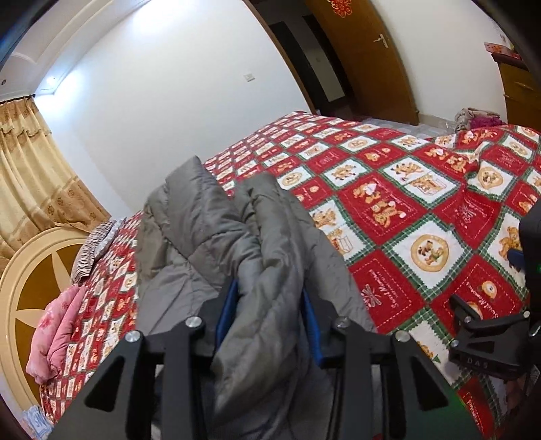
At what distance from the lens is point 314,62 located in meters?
2.886

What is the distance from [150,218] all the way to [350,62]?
2794 millimetres

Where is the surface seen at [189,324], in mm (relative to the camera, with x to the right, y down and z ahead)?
(-30, 37, 73)

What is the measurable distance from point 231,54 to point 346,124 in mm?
1842

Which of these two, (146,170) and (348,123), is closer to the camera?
(348,123)

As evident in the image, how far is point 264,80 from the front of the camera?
176.3 cm

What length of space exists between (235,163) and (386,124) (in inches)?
83.37

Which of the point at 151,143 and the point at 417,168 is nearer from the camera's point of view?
the point at 417,168

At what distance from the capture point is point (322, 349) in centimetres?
6.4

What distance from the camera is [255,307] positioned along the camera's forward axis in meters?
0.089

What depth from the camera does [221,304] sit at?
0.297 feet

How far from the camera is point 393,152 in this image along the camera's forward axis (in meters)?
0.355

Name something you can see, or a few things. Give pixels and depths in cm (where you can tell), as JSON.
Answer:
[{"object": "grey padded jacket", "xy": [210, 237], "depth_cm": 16.0}, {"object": "round headboard", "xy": [24, 280]}]

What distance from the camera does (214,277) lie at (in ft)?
0.526

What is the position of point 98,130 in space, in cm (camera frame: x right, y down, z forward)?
(-190.0, -115.9, 160.3)

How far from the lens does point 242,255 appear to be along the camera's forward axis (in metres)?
0.137

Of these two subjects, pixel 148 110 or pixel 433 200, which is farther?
pixel 148 110

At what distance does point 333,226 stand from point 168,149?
219.1cm
